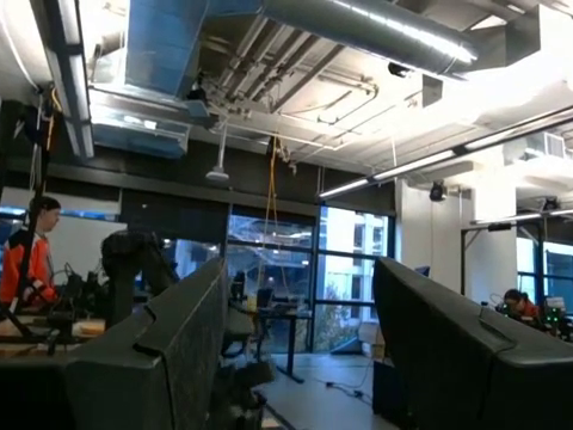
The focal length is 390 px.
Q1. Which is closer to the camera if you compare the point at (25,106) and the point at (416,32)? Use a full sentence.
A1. Between the point at (25,106) and the point at (416,32), the lens is nearest to the point at (416,32).

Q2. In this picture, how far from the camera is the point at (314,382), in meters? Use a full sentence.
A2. In camera coordinates, the point at (314,382) has a depth of 3.89 meters.

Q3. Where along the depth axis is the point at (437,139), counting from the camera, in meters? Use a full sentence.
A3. The camera sees the point at (437,139) at a depth of 4.20 meters.

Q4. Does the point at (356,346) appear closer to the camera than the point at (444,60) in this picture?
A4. No

